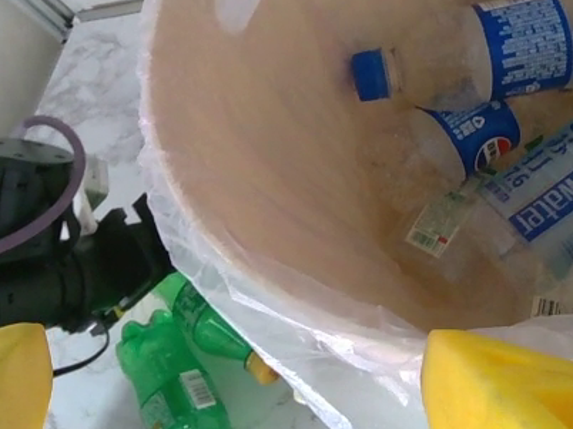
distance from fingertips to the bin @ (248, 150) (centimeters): 16.5
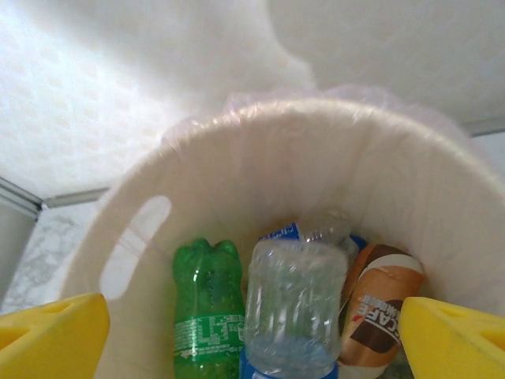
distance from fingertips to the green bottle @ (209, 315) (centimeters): 16.0
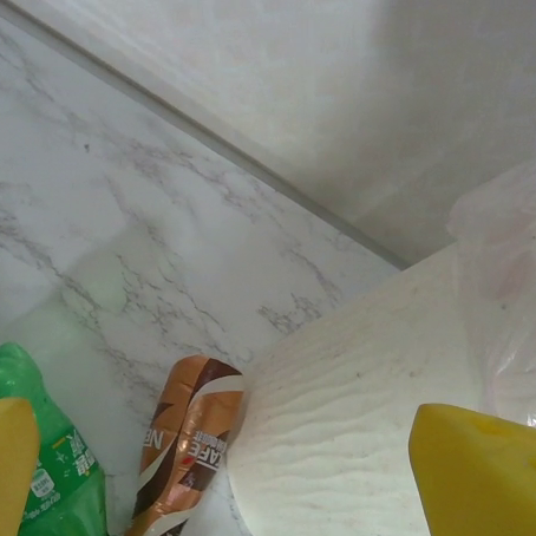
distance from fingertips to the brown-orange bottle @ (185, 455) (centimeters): 23.8
